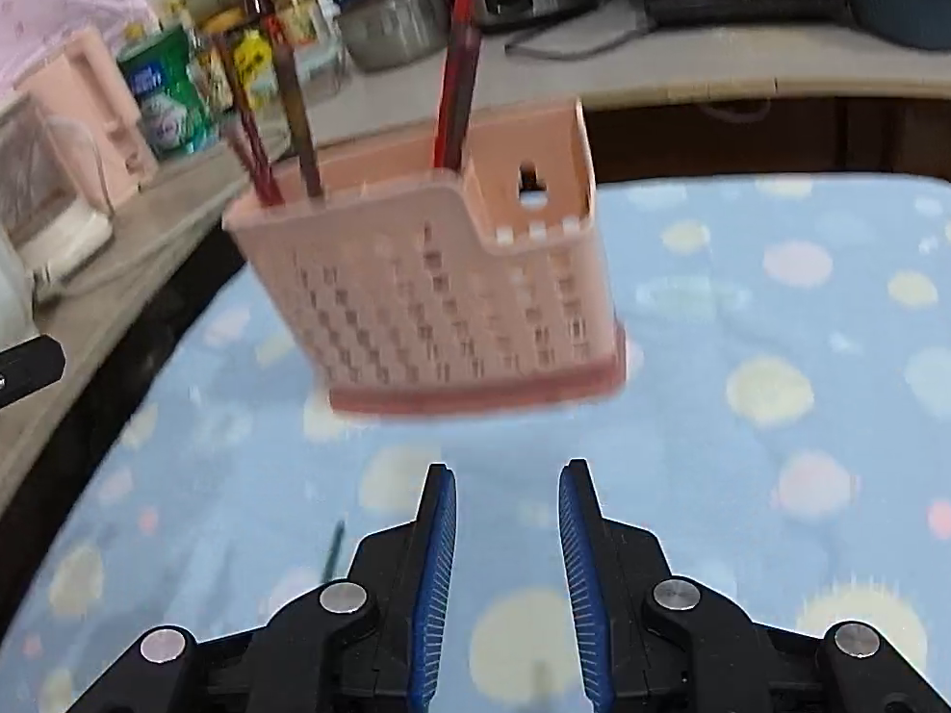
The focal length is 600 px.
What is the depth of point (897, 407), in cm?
26.0
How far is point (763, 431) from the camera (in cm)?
27.7
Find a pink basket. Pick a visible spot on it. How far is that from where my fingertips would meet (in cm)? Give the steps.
Where the fingertips would meet: pixel (511, 501), depth ≈ 12.9 cm
Pink basket: pixel (430, 292), depth ≈ 28.7 cm
Forward = object depth − fingertip depth = 28.7 − 12.9 = 15.8 cm
Right of the fingertips ≈ -3.8 cm
Down from the fingertips ≈ -5.8 cm
Straight-line distance = √(forward² + right² + down²) = √(15.8² + (-3.8)² + (-5.8)²) = 17.3 cm
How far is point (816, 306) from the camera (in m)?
0.329
